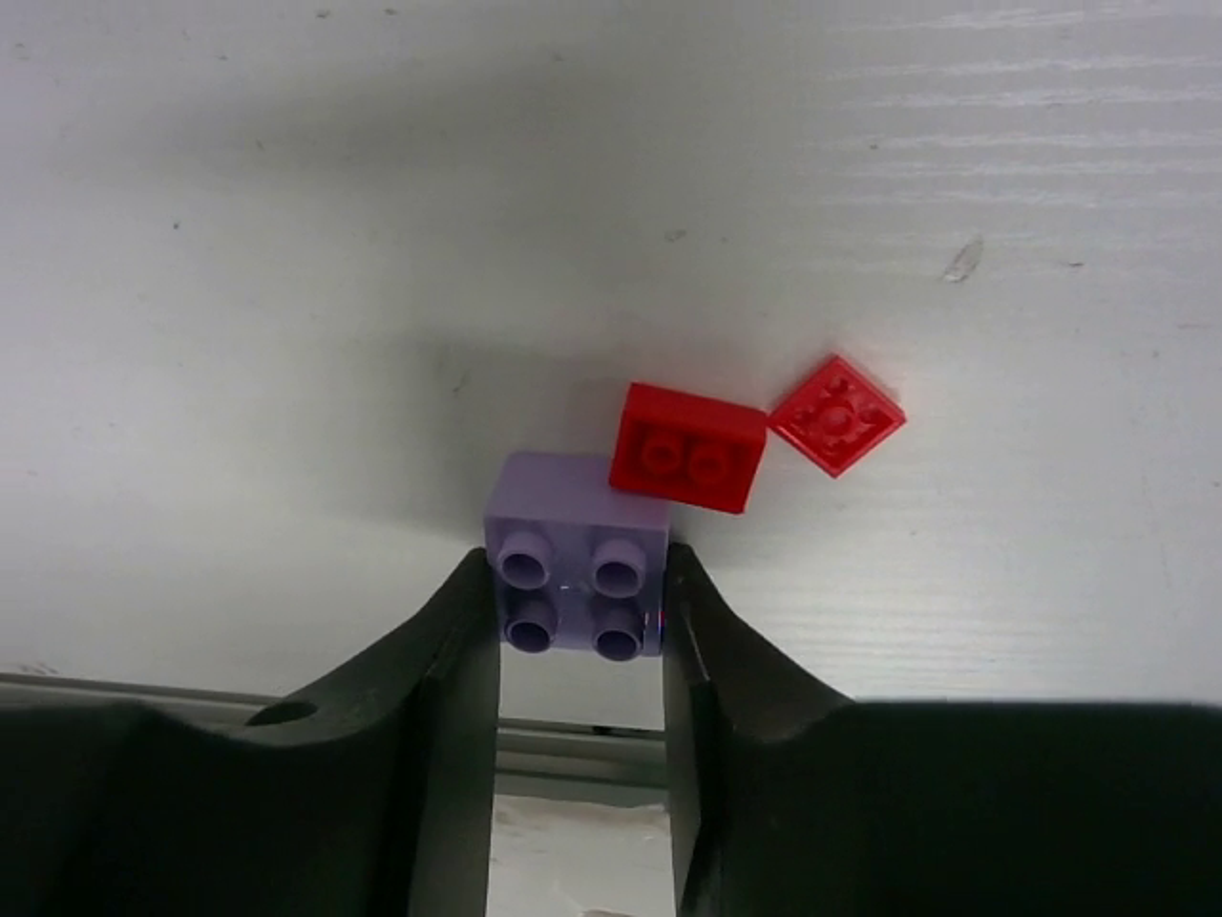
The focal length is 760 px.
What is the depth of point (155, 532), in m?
0.172
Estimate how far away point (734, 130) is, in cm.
10.6
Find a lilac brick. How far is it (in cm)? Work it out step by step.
Location: (575, 545)
Edges: (568, 647), (582, 454)
Apparent size = sqrt((582 - 568)^2 + (647 - 454)^2) = 194 px
True size: about 3.6 cm
Depth = focal length * true size / apparent size = 760 * 3.6 / 194 = 14.1 cm
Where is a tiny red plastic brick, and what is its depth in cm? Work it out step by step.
Location: (837, 415)
Edges: (804, 452), (871, 384)
Apparent size = sqrt((871 - 804)^2 + (452 - 384)^2) = 95 px
True size: about 1.6 cm
Depth = focal length * true size / apparent size = 760 * 1.6 / 95 = 12.8 cm
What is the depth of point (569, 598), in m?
0.136
